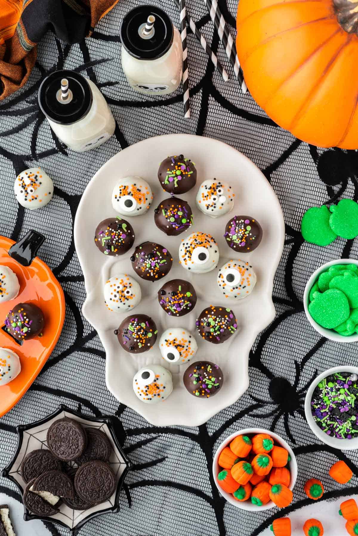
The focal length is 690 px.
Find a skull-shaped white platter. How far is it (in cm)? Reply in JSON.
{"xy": [203, 284], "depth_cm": 70.8}
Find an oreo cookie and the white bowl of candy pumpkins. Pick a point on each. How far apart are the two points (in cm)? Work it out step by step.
Oreo cookie: pixel (95, 482), depth ≈ 70.3 cm
White bowl of candy pumpkins: pixel (255, 470), depth ≈ 69.0 cm
Offset across the image ≈ 16.3 cm
Depth offset = 70.3 - 69.0 = 1.3 cm
Straight-line distance = √(offset across the image² + depth offset²) = √(16.3² + 1.3²) = 16.4 cm
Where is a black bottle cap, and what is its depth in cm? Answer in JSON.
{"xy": [151, 43], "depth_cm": 63.0}
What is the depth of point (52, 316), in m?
0.720
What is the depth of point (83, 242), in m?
0.699
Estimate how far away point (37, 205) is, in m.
0.719
